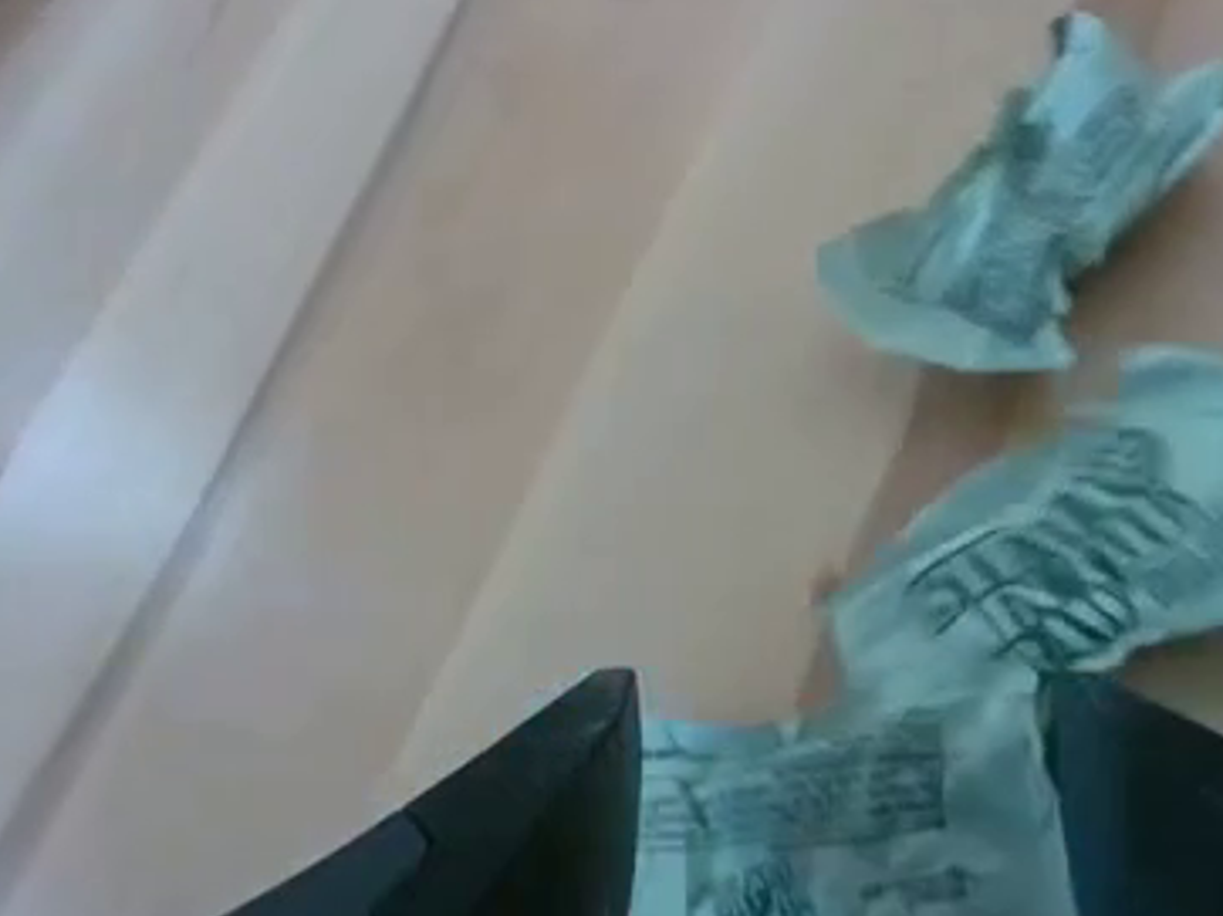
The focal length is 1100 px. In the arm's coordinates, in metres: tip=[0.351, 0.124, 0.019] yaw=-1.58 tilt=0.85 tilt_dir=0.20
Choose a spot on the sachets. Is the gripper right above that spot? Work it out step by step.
Sachets: pixel (839, 856)
Where the gripper would land: (850, 719)
Error right in the picture ≈ -0.002 m
Error up in the picture ≈ -0.013 m
Picture right, in the arm's axes = (cos(yaw), sin(yaw)) = (cos(-1.58), sin(-1.58)) = (-0.009, -1.000)
Picture up, in the arm's axes = (-sin(yaw), cos(yaw)) = (1.000, -0.009)
Move = error right × picture right + error up × picture up = -0.002 × (-0.009, -1.000) + (-0.013) × (1.000, -0.009) = (-0.013, 0.002) m
Target = tip + move = (0.351, 0.124) + (-0.013, 0.002) = (0.338, 0.126) m
Distance to move = √((-0.013)² + 0.002²) = 0.013 m
Lined up (within 0.02 m)? 0.013 < 0.02, so yes
